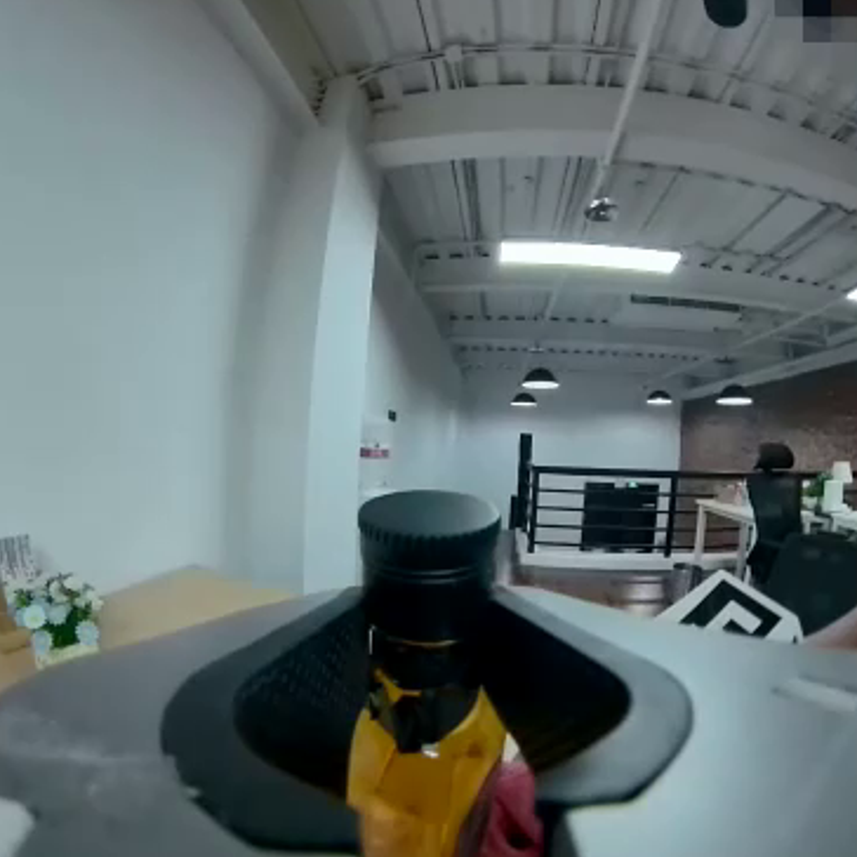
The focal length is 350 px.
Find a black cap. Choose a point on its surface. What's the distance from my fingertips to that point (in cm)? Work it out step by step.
Where the fingertips would meet: at (434, 566), depth ≈ 11.0 cm
Black cap: at (427, 545), depth ≈ 8.5 cm
Ahead = object depth − fingertip depth = 8.5 − 11.0 = -2.5 cm
Right of the fingertips ≈ -0.4 cm
Down from the fingertips ≈ -1.8 cm
Total distance = √(ahead² + right² + down²) = √((-2.5)² + (-0.4)² + (-1.8)²) = 3.1 cm
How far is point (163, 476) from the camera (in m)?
0.875
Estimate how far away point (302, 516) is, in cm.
120.3
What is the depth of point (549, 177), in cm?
203.7
